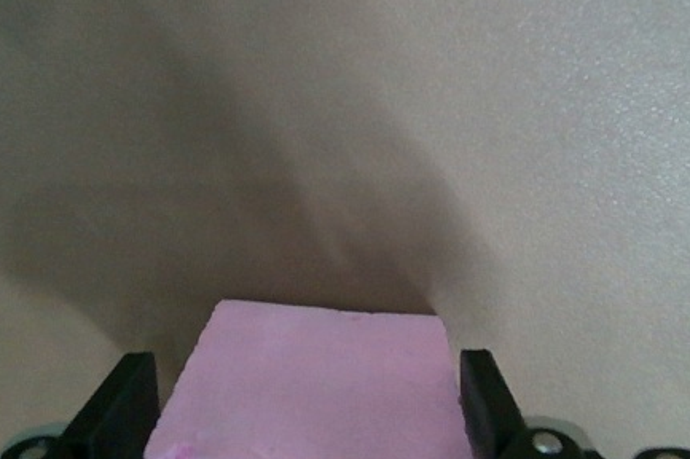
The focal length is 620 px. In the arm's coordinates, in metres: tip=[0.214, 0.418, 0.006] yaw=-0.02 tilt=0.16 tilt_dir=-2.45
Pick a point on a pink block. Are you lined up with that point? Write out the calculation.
Pink block: pixel (316, 415)
Spot straight below the gripper: (308, 367)
Gap right in the image ≈ 0.008 m
Gap up in the image ≈ 0.009 m (as if seen from straight overhead; perspective puts the point's pixel below the landing spot)
Image right, in the arm's axes = (cos(yaw), sin(yaw)) = (cos(-0.02), sin(-0.02)) = (1.000, -0.020)
Image up, in the arm's axes = (-sin(yaw), cos(yaw)) = (0.020, 1.000)
Move = gap right · image right + gap up · image up = 0.008 · (1.000, -0.020) + 0.009 · (0.020, 1.000) = (0.008, 0.009) m
New position = tip + move = (0.214, 0.418) + (0.008, 0.009) = (0.222, 0.427) m
Length of the move = √(0.008² + 0.009²) = 0.012 m
Lined up (within 0.02 m)? 0.012 < 0.02, so yes
